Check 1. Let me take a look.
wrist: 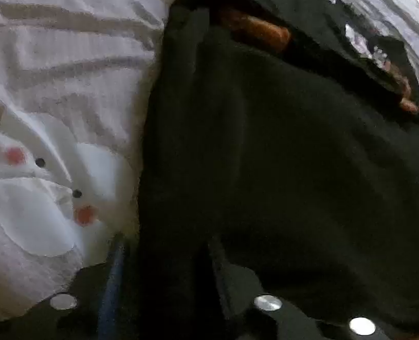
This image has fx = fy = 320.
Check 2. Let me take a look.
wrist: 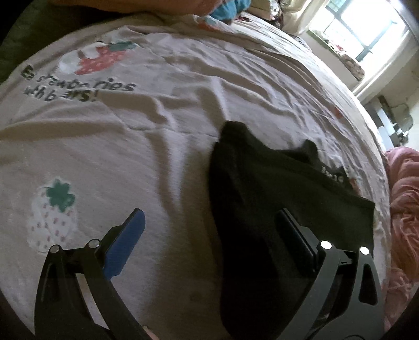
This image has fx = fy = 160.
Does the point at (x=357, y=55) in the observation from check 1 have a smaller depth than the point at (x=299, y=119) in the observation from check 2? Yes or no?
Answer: No.
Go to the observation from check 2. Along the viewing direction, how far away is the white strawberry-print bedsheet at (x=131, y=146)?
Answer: 5.4 inches.
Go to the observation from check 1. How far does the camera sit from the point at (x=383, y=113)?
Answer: 12.1 inches.
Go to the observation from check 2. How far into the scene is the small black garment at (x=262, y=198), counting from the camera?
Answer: 5.8 inches.
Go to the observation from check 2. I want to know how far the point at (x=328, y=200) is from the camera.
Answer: 7.1 inches.
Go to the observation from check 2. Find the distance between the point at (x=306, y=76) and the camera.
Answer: 14.2 inches.
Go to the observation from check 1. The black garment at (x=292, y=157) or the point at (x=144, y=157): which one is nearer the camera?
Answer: The point at (x=144, y=157).
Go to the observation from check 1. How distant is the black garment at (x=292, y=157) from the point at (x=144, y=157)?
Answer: 3.7 inches.
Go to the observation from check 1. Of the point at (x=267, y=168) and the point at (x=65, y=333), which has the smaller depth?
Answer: The point at (x=65, y=333).
